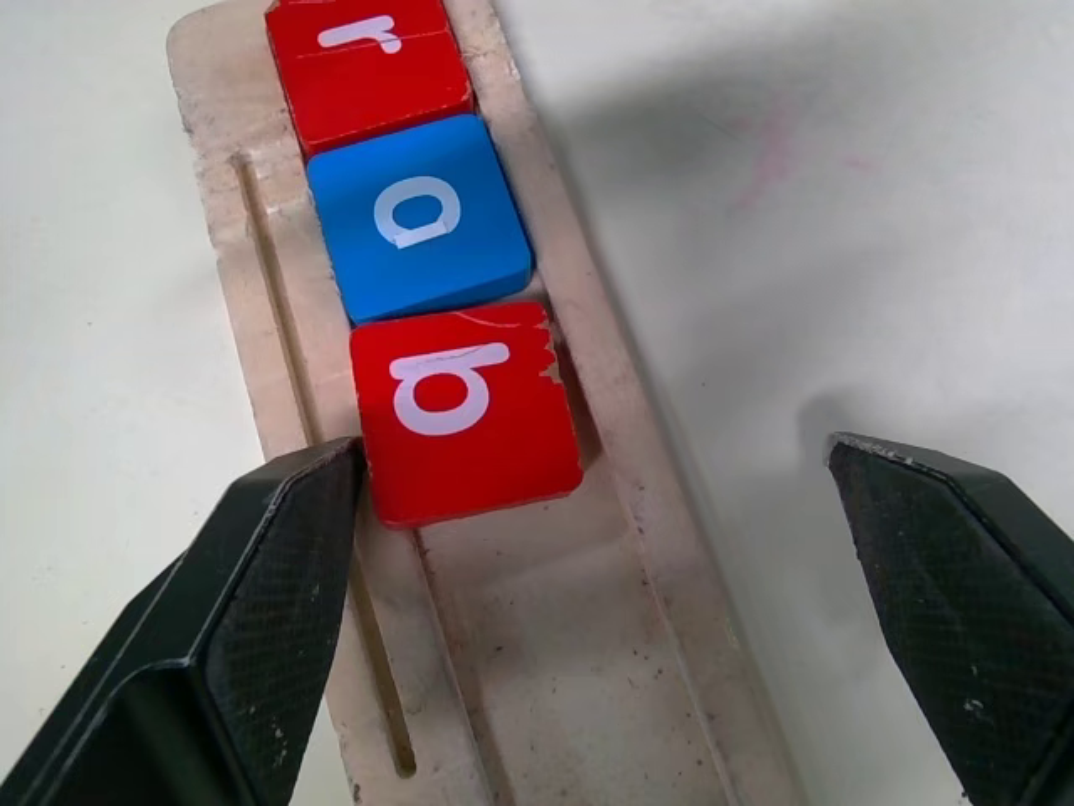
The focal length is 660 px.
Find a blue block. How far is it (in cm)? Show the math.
Pixel: (415, 209)
Endpoints: (327, 249), (511, 198)
Size in pixels = sqrt((511 - 327)^2 + (249 - 198)^2) = 191 px
True size ≈ 3.3 cm
Depth = focal length * true size / size in pixels = 660 * 3.3 / 191 = 11.4 cm
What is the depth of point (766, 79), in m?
0.15
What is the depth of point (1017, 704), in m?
0.07
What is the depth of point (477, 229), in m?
0.12
